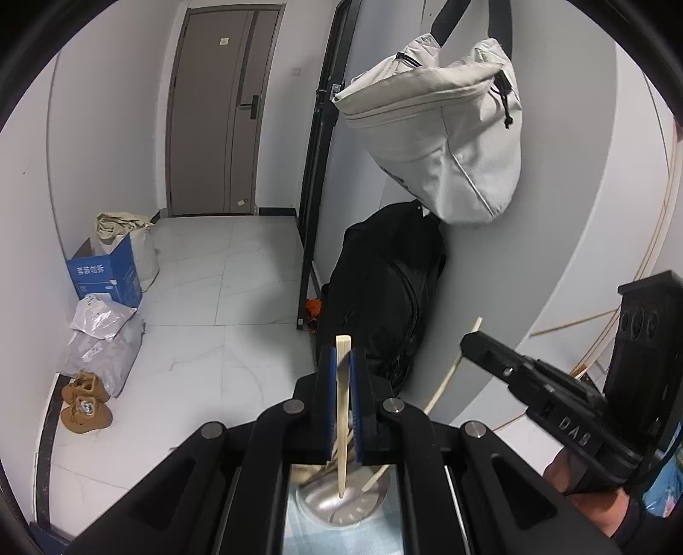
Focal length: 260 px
measured depth of the steel utensil holder seen at <342, 503> ... 0.8 ft
closer one (the spot at <203, 206>, the spot at <433, 308>) ... the spot at <433, 308>
depth separation the spot at <253, 357> to the spot at <186, 144> ... 2.2 ft
lens-to-spot at <220, 252> distance ... 5.4 ft
viewer distance to the spot at <214, 232> ... 6.1 ft
the spot at <175, 425> camera range ... 2.3 ft
distance between the spot at <175, 425> and the steel utensil holder seen at <342, 503> ... 2.5 ft
